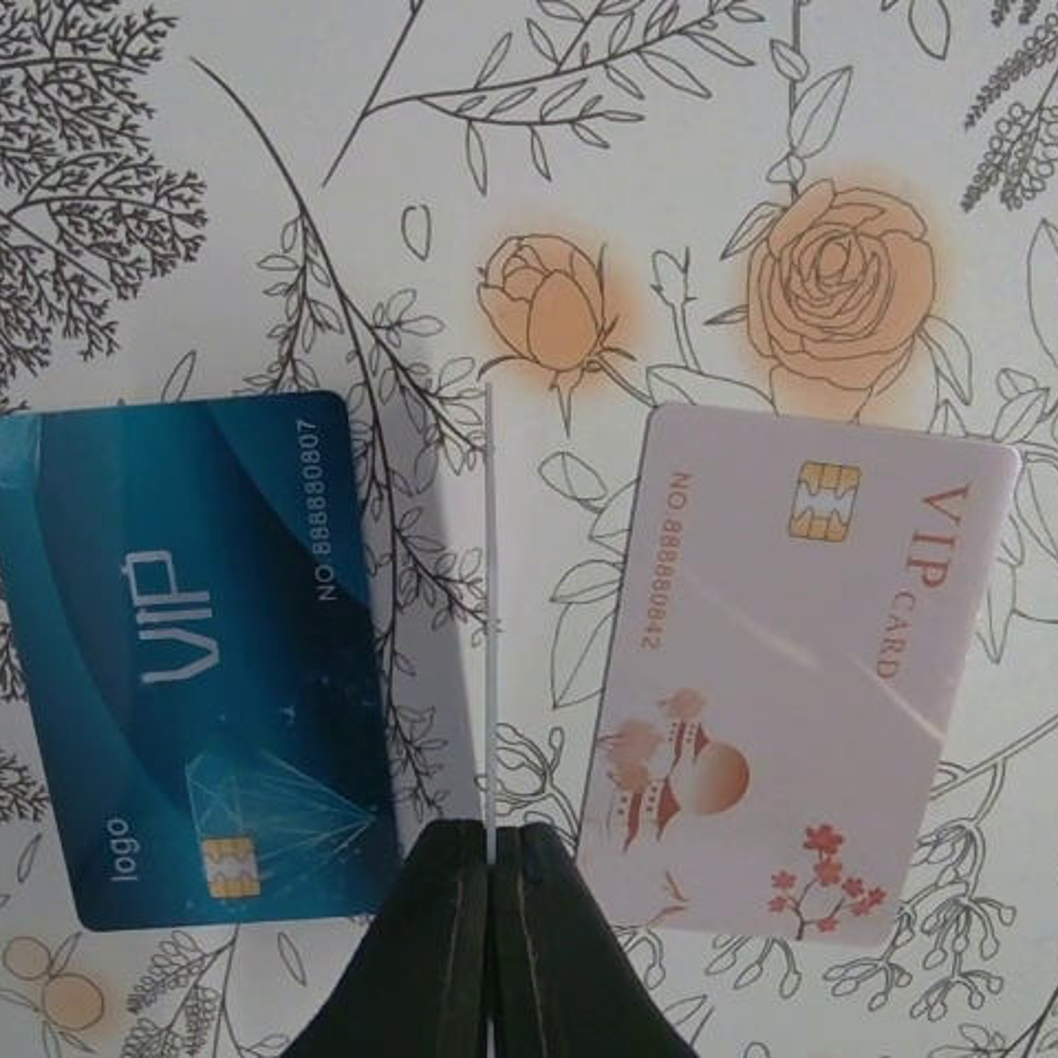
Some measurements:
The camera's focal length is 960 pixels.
Q1. Which direction should the thin card located at (812, 541) be nudged, right or left, to bring it sideways toward the blue card located at (170, 508) in the picture?
A1. Left.

Q2. In image pixels, stepping by dx = x of the blue card located at (170, 508) minus x of the thin card located at (812, 541) moves you which way, right or left?
A2. Left.

